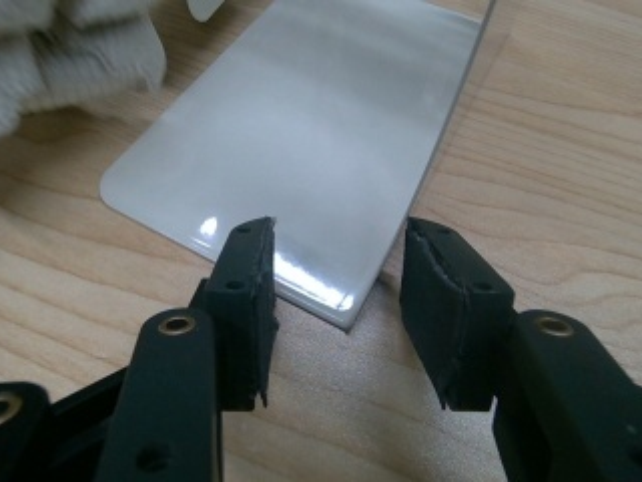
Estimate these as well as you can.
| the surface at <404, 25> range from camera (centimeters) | 17 |
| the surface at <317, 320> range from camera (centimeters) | 11 |
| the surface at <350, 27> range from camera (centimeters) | 17 |
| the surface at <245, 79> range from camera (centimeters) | 15 |
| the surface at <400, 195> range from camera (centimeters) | 13 |
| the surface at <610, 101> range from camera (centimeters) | 15 |
